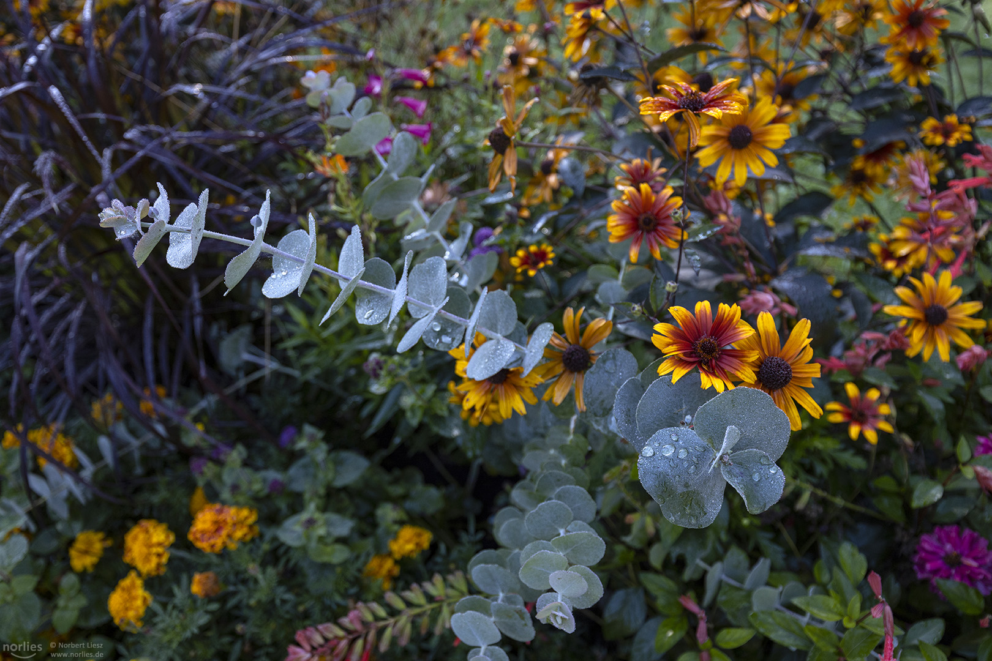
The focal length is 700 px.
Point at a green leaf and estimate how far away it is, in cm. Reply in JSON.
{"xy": [781, 628], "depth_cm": 43.9}
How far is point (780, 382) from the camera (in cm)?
34.6
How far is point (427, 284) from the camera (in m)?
0.375
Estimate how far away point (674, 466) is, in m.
0.301
